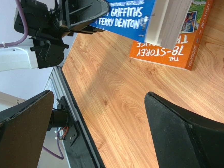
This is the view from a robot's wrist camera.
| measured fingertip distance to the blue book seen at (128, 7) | 120 millimeters |
